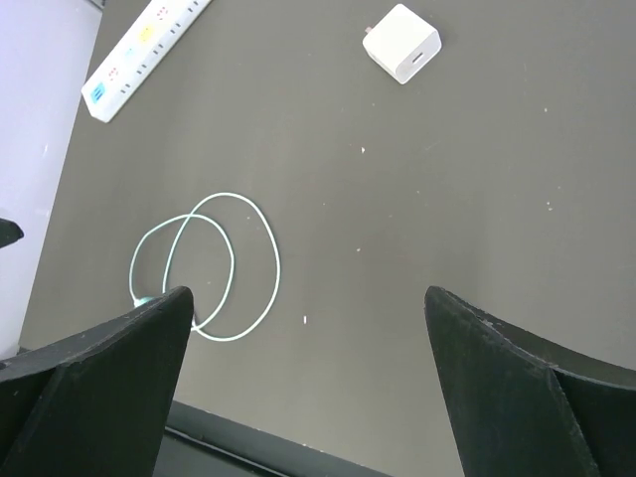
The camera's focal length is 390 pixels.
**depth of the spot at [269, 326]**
From the viewpoint of this photo, the spot at [269, 326] is 41.8 cm away.

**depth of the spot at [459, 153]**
From the viewpoint of this photo, the spot at [459, 153] is 36.0 cm away.

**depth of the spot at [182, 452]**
From the viewpoint of this photo, the spot at [182, 452] is 43.5 cm away.

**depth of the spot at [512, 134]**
From the viewpoint of this photo, the spot at [512, 134] is 34.1 cm away.

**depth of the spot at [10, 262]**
From the viewpoint of this photo, the spot at [10, 262] is 69.2 cm away.

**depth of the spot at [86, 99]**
From the viewpoint of this photo, the spot at [86, 99] is 64.3 cm away.

